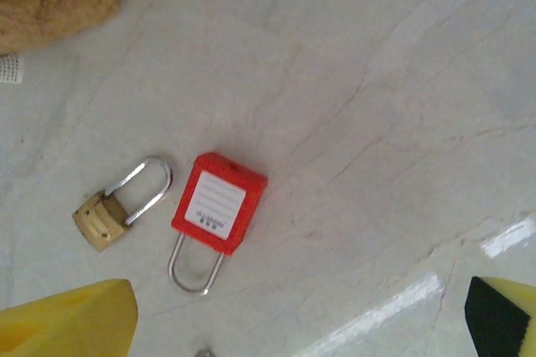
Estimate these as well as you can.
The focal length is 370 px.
(1) Scanning the image left to right, which of the brass padlock seen at column 103, row 220 or the red padlock seen at column 223, row 190 would the arm reach last?
A) the brass padlock
B) the red padlock
Solution: B) the red padlock
(2) Scanning the photo from right to left, which object comes up first: the red padlock seen at column 223, row 190 or the brass padlock seen at column 103, row 220?
A) the brass padlock
B) the red padlock
Solution: B) the red padlock
